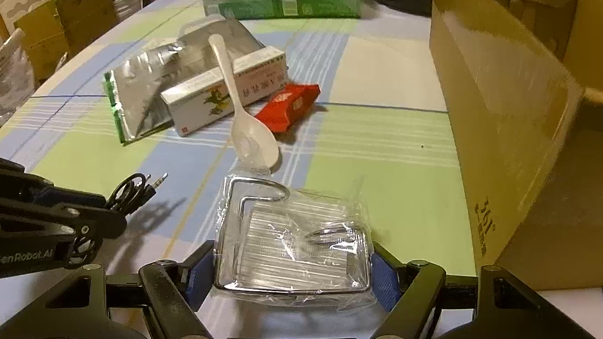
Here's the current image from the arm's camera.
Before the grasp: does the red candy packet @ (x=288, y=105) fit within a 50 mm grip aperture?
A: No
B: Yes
B
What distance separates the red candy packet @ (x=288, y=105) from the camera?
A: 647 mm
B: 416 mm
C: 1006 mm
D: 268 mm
D
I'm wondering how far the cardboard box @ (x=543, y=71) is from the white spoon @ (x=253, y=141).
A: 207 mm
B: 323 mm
A
